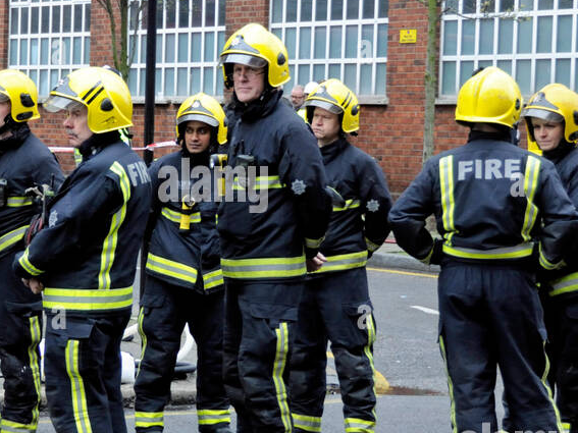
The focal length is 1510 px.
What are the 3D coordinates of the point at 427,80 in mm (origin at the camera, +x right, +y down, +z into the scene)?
(1831, -1795, 20078)

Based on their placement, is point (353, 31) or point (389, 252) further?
point (353, 31)

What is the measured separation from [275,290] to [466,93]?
4.17 feet

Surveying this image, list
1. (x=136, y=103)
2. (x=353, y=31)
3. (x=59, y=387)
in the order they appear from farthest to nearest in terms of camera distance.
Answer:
(x=136, y=103) → (x=353, y=31) → (x=59, y=387)

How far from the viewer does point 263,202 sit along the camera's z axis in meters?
6.77

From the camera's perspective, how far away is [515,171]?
6.82 m

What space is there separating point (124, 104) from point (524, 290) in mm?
1990

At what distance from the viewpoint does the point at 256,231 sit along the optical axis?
6782mm

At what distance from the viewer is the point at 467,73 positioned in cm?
2126

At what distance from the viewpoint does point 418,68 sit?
21.7 meters

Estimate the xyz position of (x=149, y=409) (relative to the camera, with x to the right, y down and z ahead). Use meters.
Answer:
(-0.80, 1.10, 8.54)

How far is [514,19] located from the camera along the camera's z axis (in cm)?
2044

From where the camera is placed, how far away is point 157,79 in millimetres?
26805

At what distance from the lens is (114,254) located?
6492 mm

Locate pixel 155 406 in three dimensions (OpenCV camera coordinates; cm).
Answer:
(-76, 108, 855)

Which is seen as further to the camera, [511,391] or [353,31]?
[353,31]

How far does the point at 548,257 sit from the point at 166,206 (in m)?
2.52

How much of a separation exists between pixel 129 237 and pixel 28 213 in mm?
1605

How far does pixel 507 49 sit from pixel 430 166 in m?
14.0

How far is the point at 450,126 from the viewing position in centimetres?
2131

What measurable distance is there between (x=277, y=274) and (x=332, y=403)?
352 cm

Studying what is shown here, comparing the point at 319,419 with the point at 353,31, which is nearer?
the point at 319,419

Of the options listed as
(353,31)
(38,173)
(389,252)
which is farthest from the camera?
(353,31)
